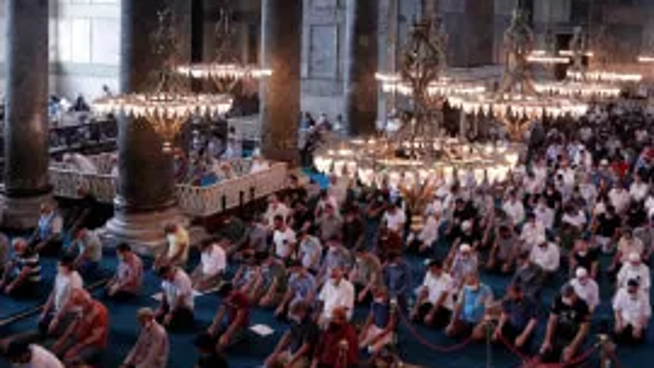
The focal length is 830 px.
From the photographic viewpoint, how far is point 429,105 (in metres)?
5.80

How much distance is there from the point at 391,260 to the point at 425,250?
8.00 ft

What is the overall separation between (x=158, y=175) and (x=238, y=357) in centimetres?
288

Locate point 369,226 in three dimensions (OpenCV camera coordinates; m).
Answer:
(0.64, 0.59, 11.89)

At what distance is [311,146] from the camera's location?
1510cm

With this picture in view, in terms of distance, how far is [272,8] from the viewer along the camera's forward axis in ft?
37.9

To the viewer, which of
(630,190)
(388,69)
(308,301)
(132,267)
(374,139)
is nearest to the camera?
(374,139)

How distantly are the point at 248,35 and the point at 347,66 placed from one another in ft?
38.6

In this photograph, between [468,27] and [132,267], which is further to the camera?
[468,27]

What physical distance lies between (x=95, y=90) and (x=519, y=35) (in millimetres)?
15631

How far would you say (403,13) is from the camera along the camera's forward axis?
1550 cm

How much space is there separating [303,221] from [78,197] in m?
3.60

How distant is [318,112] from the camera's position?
18648 millimetres

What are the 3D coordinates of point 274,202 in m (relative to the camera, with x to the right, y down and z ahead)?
(-0.59, 0.20, 10.32)

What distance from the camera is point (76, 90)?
21.7 meters

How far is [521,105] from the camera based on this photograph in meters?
7.89

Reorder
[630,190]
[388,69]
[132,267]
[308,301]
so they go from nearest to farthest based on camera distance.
[308,301] → [132,267] → [630,190] → [388,69]

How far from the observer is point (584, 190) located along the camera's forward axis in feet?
37.2

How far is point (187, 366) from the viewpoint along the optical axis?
7.17 metres

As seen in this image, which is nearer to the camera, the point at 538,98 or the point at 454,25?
the point at 538,98

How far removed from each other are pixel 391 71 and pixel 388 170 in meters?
9.31

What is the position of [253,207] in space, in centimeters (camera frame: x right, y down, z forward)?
(-97, 29, 1179)
